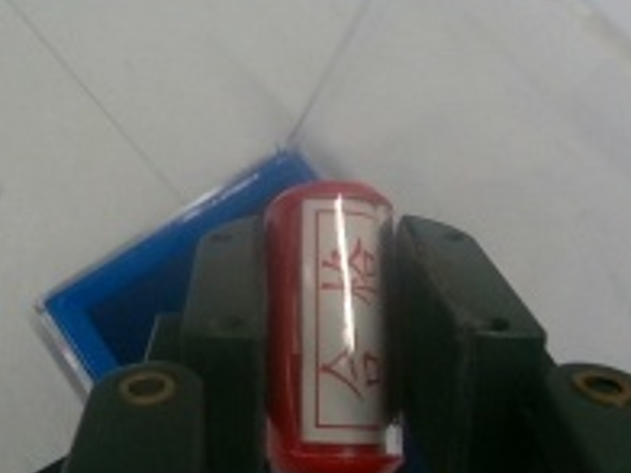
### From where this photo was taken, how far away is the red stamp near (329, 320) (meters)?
About 0.091 m from the camera.

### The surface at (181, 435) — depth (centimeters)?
Looks like 6.3 cm.

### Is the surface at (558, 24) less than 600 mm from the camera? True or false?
True

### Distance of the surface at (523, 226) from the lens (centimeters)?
Around 22.1 cm.

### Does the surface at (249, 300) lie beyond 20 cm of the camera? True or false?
False

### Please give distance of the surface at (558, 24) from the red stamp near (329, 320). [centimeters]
Roughly 20.3 cm in a straight line.

